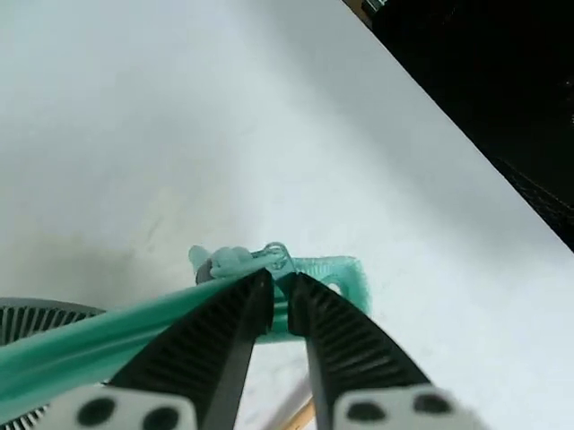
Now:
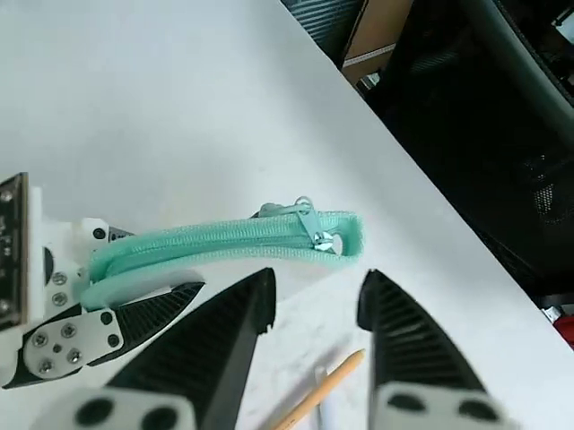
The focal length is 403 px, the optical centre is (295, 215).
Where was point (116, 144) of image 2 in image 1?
[33, 120]
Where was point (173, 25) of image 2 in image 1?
out of view
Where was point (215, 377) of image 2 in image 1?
on the gripper
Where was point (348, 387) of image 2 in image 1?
hidden
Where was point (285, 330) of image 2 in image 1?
hidden
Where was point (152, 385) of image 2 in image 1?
on the gripper
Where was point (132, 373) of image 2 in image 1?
on the gripper
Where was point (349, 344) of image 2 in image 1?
hidden
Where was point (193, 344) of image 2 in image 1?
on the gripper
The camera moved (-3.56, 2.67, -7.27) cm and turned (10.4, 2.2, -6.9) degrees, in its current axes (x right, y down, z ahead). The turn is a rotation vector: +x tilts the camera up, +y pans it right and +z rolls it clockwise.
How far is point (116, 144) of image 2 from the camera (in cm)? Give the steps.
Match in image 1: (33, 120)
Lens distortion: small
Corrected for the turn = (33, 120) rotated by (-10.4, -2.2, 6.9) degrees = (29, 162)
Parallax in x = 29 − 116 = -87 px
Pixels from centre = 29 − 295 = -266 px
Depth = (focal length × move right − pixels from centre × move ahead) ÷ parallax = (403 × (-3.56) − (-266) × (-7.27)) ÷ (-87) = (-1434.68 − 1933.82) ÷ (-87) = -3368.5 ÷ (-87) = 38.7 cm
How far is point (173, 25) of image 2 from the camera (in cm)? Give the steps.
Match in image 1: out of view, so can't triangulate
Depth ≈ 46.3 cm
